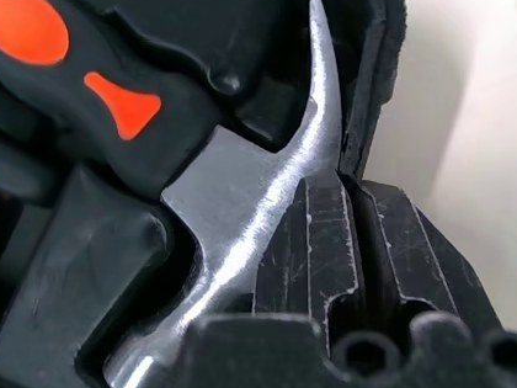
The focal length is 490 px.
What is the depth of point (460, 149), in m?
0.147
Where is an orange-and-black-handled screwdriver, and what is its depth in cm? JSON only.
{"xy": [149, 117], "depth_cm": 12.7}
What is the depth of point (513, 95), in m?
0.155
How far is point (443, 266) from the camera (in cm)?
7.1
